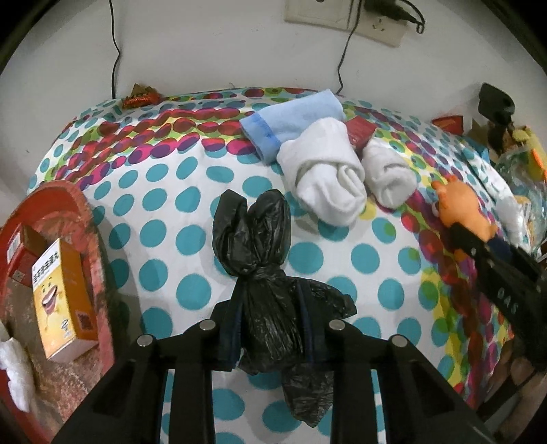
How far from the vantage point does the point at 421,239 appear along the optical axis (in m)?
0.156

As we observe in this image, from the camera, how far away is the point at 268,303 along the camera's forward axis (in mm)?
94

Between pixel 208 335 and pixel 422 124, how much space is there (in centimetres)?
42.3

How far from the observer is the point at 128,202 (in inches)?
6.29

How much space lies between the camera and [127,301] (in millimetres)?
119

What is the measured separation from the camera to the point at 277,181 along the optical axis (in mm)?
176

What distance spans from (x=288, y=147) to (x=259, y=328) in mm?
131

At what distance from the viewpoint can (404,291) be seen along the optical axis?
0.133 meters

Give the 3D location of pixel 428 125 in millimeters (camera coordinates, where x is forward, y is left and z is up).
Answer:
(273, -288, 197)

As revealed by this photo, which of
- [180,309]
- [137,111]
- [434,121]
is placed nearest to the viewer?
[180,309]

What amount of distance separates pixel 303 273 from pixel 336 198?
0.054 metres

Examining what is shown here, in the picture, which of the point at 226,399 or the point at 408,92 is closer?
the point at 226,399

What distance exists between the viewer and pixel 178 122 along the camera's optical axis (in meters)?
0.209

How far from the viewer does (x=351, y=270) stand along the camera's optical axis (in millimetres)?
141

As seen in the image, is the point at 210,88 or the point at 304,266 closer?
the point at 304,266

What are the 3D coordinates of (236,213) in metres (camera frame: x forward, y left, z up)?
(0.112, 0.019, 0.010)

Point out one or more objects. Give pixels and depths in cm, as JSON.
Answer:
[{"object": "knotted black plastic bag", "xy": [259, 273], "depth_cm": 10.4}, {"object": "dotted tablecloth", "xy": [164, 212], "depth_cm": 15.6}]

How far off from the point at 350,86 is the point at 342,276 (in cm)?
29.7
